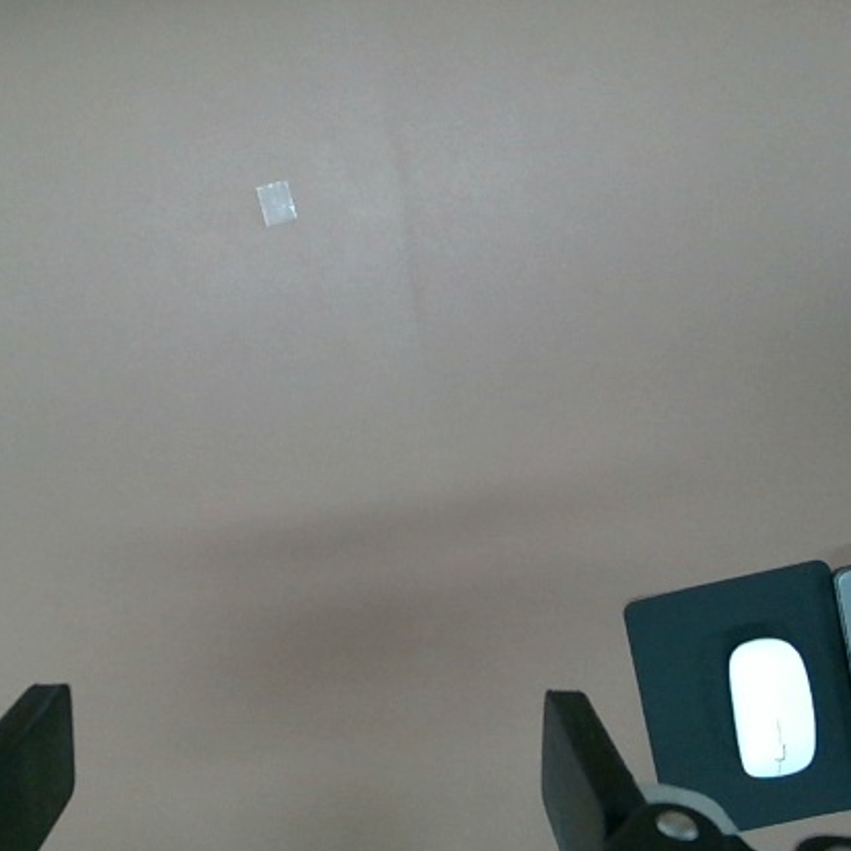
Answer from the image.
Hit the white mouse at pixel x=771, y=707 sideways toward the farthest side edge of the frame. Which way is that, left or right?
Left.
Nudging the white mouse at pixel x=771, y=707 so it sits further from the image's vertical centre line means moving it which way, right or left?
Right.
